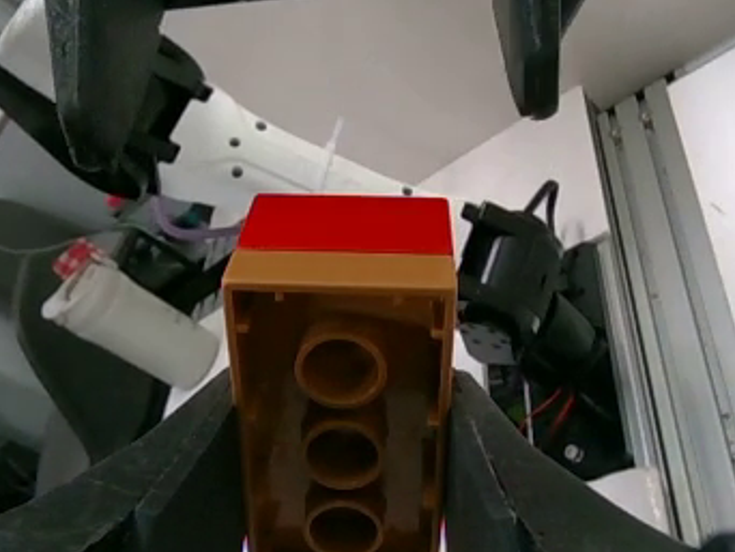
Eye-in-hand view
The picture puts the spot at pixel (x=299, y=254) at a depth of 0.12 m.
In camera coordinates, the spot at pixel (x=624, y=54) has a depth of 0.76 m.
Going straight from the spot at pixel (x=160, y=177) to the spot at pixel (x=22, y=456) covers 2.83 m.
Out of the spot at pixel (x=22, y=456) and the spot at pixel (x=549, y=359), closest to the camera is the spot at pixel (x=549, y=359).
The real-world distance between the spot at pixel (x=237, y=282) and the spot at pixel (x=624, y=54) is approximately 0.72 m.
